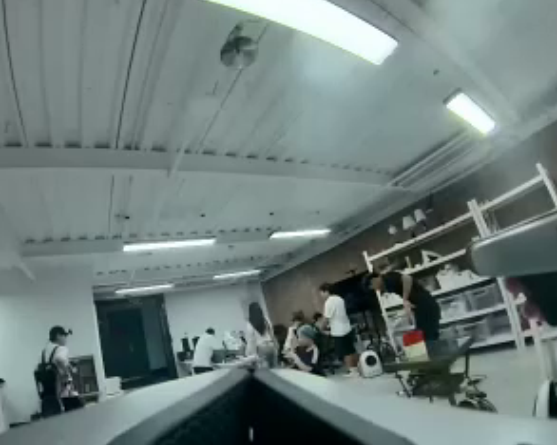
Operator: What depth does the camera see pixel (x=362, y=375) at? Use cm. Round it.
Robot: 430 cm.
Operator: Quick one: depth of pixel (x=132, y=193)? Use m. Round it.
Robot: 2.85 m.
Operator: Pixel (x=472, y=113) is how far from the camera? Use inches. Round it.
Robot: 98 in.
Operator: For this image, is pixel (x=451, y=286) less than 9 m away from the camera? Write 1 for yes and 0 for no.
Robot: 1
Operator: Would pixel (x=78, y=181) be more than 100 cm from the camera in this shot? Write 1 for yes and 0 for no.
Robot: 1
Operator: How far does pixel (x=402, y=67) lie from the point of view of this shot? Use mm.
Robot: 2229 mm.
